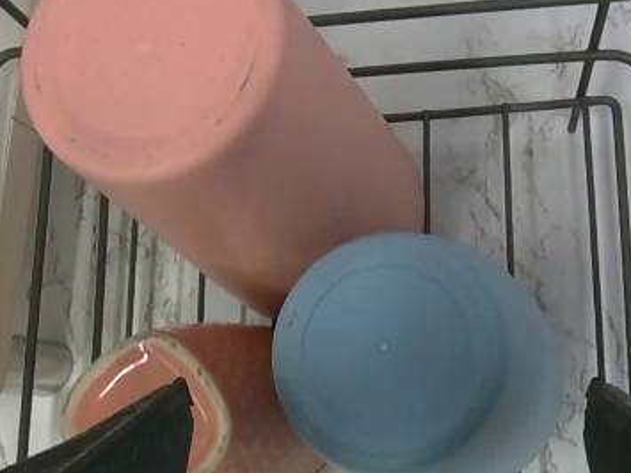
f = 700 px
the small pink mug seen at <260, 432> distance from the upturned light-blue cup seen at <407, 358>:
5.7cm.
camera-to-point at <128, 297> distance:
31.3cm.
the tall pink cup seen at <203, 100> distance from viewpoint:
14.8cm.
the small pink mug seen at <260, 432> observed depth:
18.1cm.
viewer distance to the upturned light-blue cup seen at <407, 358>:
14.3cm.
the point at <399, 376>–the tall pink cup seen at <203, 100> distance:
6.9cm.
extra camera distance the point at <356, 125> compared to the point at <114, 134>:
3.8cm.
